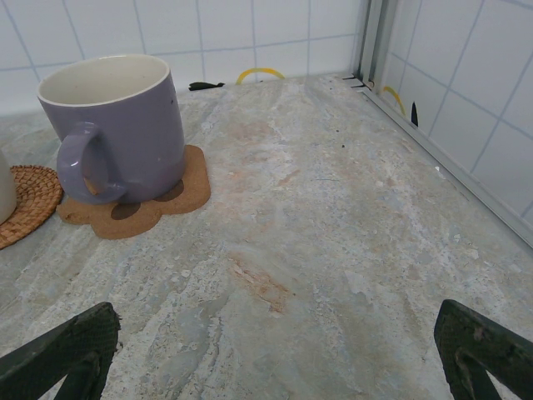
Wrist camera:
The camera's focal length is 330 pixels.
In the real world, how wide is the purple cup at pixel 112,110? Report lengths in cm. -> 8 cm.
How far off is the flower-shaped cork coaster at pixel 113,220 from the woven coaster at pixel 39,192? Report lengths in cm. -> 8 cm.
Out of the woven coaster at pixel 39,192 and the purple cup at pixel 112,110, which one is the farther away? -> The woven coaster.
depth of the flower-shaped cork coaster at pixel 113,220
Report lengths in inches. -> 10 in.
